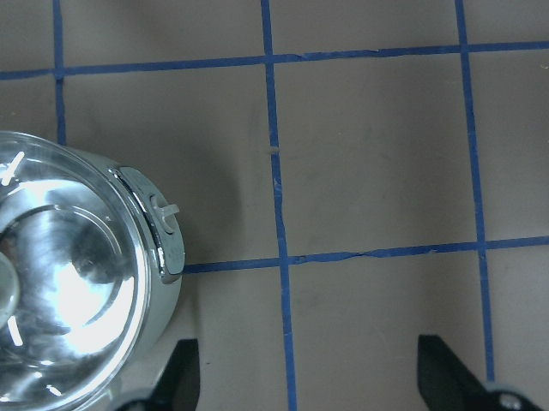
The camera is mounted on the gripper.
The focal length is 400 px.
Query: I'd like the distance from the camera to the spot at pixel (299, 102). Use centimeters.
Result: Roughly 46.5cm.
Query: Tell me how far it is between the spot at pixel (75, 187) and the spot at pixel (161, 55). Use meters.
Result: 0.182m or so.
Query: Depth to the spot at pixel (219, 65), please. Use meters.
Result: The spot at pixel (219, 65) sits about 0.462m away.
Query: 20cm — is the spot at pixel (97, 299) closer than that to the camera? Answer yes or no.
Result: no
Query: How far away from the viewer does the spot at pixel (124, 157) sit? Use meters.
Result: 0.455m from the camera.
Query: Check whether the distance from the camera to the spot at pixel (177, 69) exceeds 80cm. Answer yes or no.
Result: no
